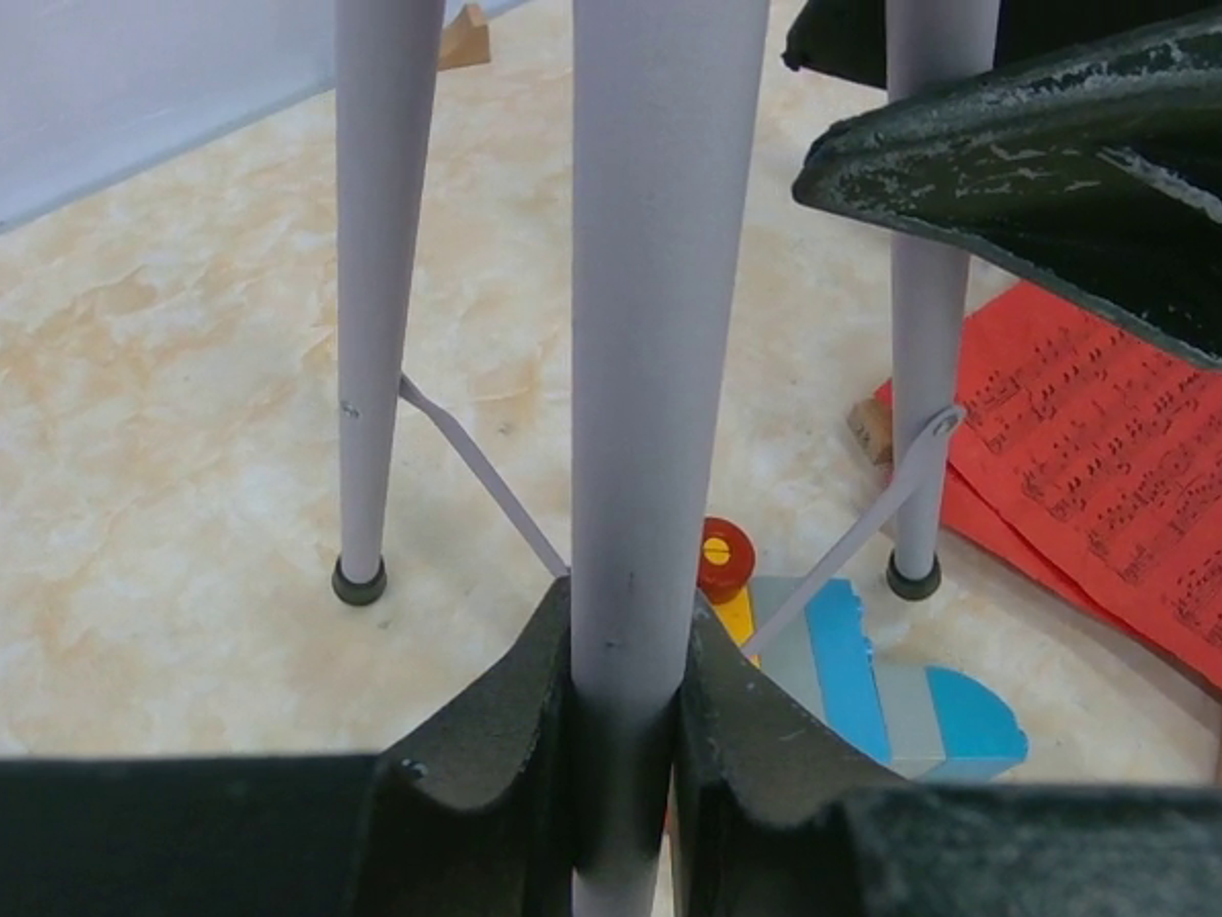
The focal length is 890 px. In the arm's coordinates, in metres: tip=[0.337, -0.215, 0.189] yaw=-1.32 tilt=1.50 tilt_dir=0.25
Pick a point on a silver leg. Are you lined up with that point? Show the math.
Silver leg: at (666, 52)
Going straight down, the gripper lands at: (619, 859)
Error right in the picture: about 0.001 m
Error up in the picture: about -0.013 m (measured in the arm's xy plane; from this camera angle, the point appears above the landing spot)
Picture right, in the arm's axes = (cos(yaw), sin(yaw)) = (cos(-1.32), sin(-1.32)) = (0.248, -0.969)
Picture up, in the arm's axes = (-sin(yaw), cos(yaw)) = (0.969, 0.248)
Move = error right * picture right + error up * picture up = 0.001 * (0.248, -0.969) + (-0.013) * (0.969, 0.248) = (-0.012, -0.004) m
Target = tip + move = (0.337, -0.215) + (-0.012, -0.004) = (0.325, -0.219) m
Length of the move = sqrt((-0.012)^2 + (-0.004)^2) = 0.013 m
Lined up (within 0.02 m)? 0.013 < 0.02, so yes
